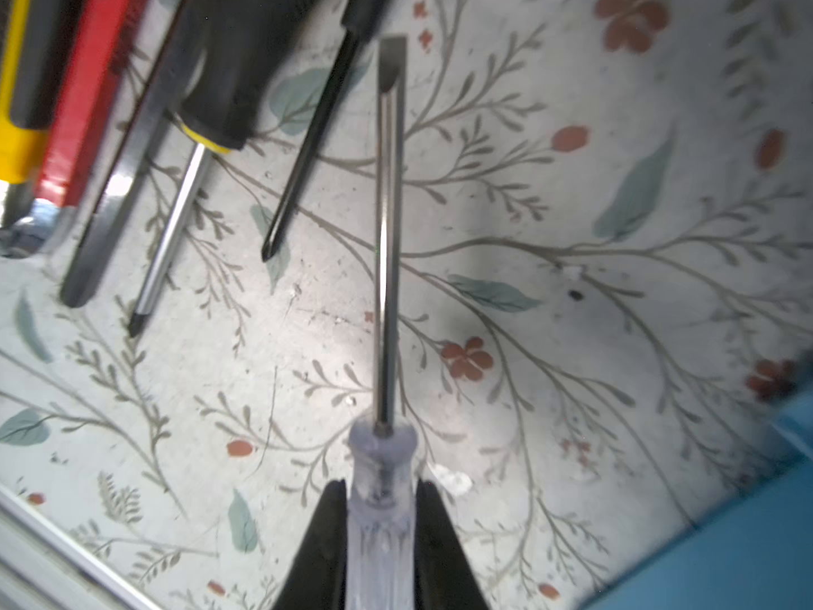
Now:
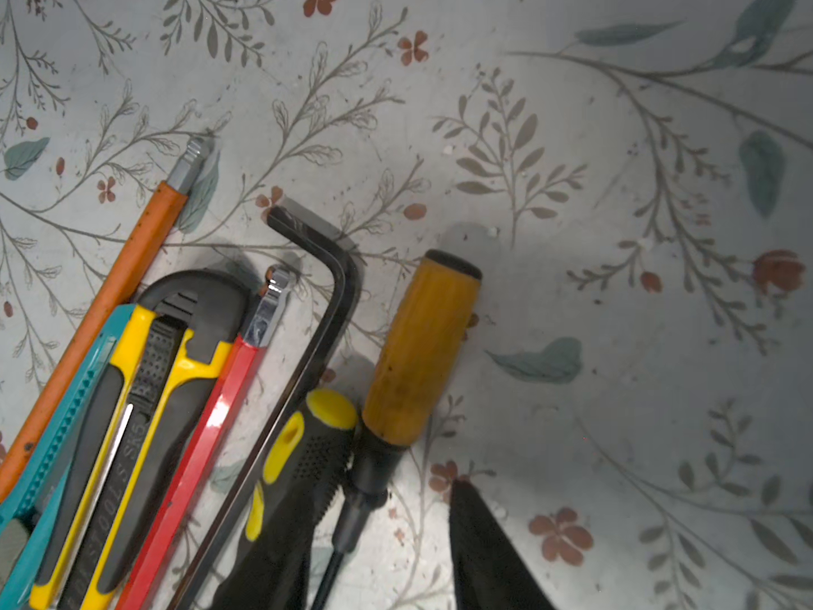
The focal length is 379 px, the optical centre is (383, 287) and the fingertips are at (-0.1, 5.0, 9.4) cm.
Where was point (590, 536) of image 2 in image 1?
[665, 11]
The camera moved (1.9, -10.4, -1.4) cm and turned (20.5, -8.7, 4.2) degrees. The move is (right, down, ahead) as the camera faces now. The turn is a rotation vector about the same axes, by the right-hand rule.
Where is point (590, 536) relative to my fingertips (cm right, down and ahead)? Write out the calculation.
Match in image 1: (665, 11)
Lens distortion: small
With the camera's turn undone = (665, 11) rotated by (-20.5, 8.7, -4.2) degrees = (685, 143)
Shift in y = 143 - 536 = -393 px
Pixels from centre = 143 - 287 = -144 px
Depth = (focal length * move down - pixels from centre * move ahead) / shift = (379 * (-10.4) - (-144) * (-1.4)) / (-393) = (-3941.6 - 201.6) / (-393) = -4143.2 / (-393) = 10.5 cm
Right of the camera ~ 5.8 cm
Down from the camera ~ 6.5 cm
From the fingertips = (right, down, depth) - fingertips = (5.8, 6.5, 10.5) - (-0.1, 5.0, 9.4) = (5.9, 1.5, 1.1) cm
Between the fingers? no
